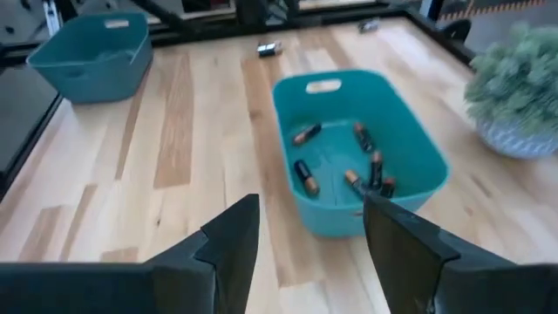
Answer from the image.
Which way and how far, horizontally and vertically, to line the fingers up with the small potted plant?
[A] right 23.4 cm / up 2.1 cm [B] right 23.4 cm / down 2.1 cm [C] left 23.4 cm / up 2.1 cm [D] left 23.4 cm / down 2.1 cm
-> A
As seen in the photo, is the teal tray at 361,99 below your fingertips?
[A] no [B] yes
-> A
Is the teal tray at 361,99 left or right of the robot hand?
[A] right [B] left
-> A
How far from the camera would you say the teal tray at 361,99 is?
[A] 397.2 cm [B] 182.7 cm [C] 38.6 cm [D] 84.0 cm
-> C
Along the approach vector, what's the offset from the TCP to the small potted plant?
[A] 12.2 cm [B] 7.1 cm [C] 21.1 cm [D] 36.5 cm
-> C
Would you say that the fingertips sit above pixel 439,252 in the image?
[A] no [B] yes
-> B
